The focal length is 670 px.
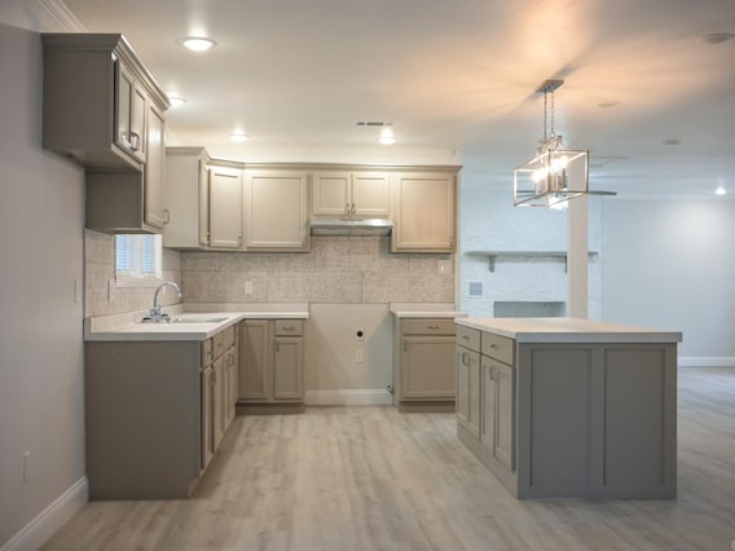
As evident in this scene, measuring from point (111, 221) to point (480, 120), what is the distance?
2940 millimetres

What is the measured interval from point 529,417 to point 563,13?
77.7 inches

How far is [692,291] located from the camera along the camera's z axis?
9294mm

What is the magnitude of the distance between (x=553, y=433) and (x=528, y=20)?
2066mm

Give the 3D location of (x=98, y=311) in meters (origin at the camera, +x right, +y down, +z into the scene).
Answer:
(-1.46, 0.19, 3.64)

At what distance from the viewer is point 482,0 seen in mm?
2985

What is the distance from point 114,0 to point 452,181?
3748 millimetres

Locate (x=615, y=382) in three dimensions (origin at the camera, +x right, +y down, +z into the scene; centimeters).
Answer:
(129, 56, 346)

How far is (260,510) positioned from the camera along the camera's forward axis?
3.33m

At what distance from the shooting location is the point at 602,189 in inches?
337

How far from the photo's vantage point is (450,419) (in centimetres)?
557

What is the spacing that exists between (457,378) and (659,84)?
7.67 ft

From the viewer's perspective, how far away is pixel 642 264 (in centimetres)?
927

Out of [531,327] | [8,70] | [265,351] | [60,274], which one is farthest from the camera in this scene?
[265,351]

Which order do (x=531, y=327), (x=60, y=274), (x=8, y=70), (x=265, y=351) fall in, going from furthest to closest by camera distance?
(x=265, y=351) > (x=531, y=327) > (x=60, y=274) > (x=8, y=70)

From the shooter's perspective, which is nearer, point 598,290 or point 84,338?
point 84,338

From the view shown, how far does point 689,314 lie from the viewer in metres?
9.30

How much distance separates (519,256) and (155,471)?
6783mm

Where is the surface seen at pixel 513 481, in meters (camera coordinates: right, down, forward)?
(0.77, 1.09, 3.53)

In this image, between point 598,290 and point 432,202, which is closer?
point 432,202

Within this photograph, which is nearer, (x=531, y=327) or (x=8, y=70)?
(x=8, y=70)

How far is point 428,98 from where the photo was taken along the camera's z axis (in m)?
4.56

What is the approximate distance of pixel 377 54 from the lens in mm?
3705
